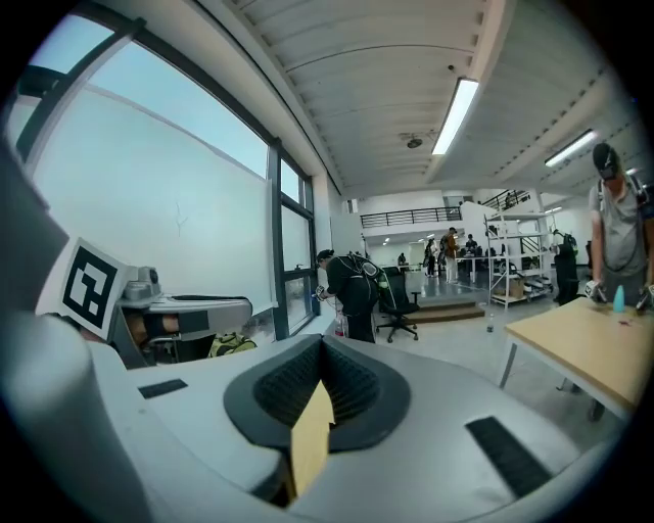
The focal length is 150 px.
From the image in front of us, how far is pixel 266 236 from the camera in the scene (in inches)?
54.04

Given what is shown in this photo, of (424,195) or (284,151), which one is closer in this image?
(284,151)

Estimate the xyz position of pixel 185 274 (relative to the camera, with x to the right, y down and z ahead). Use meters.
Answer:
(-0.751, 0.078, 0.673)

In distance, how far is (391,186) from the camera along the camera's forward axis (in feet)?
9.64

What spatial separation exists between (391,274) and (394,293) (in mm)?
378

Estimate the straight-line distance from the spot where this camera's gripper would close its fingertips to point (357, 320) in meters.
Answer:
1.49

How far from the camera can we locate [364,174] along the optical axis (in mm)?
2753

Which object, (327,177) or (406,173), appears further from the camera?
(406,173)

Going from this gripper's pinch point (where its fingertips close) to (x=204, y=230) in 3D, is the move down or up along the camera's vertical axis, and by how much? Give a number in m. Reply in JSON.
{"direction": "up", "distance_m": 0.235}

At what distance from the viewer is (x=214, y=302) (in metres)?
0.13

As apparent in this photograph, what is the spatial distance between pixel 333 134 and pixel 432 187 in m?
2.38

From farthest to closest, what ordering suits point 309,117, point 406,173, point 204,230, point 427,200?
point 427,200 → point 406,173 → point 309,117 → point 204,230

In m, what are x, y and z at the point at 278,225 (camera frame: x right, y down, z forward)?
(-0.426, -0.331, 1.414)

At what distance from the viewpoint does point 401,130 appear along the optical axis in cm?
157.7

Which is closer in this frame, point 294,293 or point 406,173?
point 294,293

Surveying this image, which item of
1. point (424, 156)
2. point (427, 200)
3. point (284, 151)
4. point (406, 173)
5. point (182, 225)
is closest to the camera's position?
point (182, 225)

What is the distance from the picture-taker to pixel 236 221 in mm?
1047

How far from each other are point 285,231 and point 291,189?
72.2 centimetres

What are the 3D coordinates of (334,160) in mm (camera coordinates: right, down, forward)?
(193, -1677, 2338)

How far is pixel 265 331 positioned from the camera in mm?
1294

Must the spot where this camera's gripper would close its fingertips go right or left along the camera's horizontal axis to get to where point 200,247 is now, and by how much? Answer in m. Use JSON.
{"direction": "left", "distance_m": 0.720}

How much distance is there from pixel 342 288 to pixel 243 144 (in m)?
1.65

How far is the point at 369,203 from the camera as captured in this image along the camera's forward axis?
4.78m

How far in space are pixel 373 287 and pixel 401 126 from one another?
81.96 inches

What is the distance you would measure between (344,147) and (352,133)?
30.2 cm

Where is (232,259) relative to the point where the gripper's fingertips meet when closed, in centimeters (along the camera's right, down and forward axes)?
(-63.7, -5.3, 89.6)

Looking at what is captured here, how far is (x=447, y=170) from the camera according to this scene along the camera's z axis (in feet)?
7.62
